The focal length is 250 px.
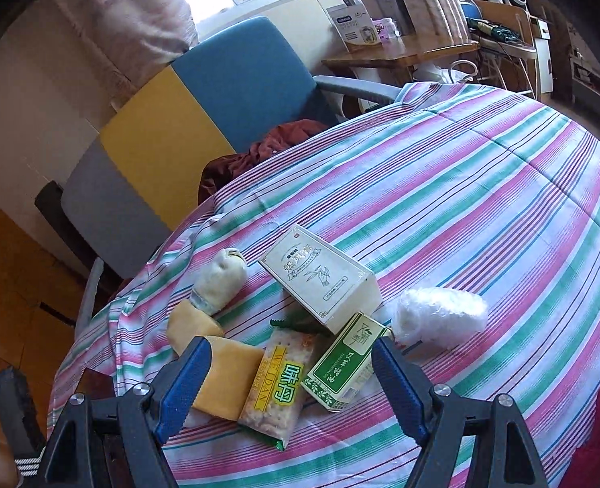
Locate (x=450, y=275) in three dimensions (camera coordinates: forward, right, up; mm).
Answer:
(186, 132, -24)

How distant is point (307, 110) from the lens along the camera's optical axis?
30.59 inches

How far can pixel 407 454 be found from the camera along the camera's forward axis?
4.44 inches

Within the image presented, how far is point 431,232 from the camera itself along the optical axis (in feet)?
0.714

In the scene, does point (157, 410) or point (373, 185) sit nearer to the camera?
point (157, 410)

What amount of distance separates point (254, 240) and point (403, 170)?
8.49 inches

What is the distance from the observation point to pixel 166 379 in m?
0.072

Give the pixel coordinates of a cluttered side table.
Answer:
(397, 54)

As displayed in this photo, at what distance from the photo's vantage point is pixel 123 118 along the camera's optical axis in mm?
632

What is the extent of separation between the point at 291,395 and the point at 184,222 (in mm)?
391

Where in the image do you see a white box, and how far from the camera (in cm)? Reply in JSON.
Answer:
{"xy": [320, 279], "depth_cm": 18.4}

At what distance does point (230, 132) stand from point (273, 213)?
1.859 ft

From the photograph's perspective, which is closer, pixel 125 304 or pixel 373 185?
pixel 373 185

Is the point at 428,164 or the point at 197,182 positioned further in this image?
the point at 197,182

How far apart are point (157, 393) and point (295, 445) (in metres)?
0.146

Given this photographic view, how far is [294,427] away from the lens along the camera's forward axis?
0.160m

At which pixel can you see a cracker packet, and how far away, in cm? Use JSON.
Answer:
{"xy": [274, 387], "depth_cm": 17.2}

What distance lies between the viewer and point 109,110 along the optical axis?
28.37 inches

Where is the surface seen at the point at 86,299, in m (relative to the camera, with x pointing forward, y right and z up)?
(0.659, -0.807, -0.183)

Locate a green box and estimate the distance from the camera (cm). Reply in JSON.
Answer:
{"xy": [344, 367], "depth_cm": 15.2}

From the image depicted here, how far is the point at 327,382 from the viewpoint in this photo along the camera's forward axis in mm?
150
